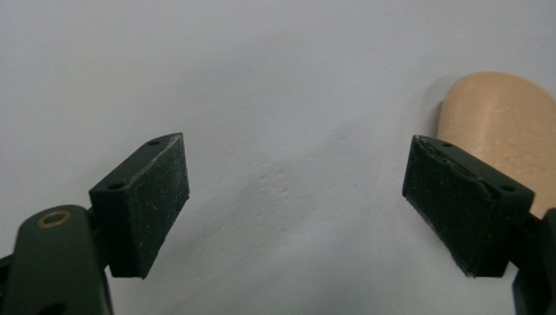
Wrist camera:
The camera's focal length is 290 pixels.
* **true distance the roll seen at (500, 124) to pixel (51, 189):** 8.2 in
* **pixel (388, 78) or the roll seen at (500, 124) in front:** The roll seen at (500, 124)
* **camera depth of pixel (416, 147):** 3.7 in
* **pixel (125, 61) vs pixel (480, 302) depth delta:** 1.3 in
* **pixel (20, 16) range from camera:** 6.4 in
